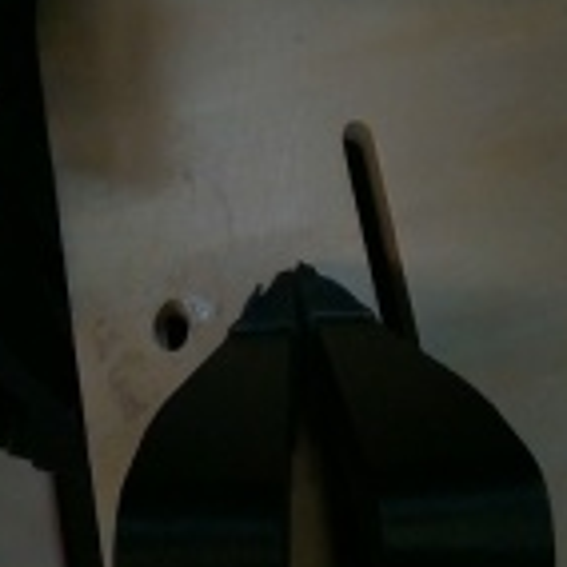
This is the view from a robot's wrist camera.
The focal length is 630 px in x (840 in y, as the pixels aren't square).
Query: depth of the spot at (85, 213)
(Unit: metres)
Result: 0.144
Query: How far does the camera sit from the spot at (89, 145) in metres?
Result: 0.146
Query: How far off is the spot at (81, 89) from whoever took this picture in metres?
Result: 0.147
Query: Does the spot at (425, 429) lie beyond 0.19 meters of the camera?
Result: No.
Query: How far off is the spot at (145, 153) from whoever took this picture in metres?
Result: 0.148
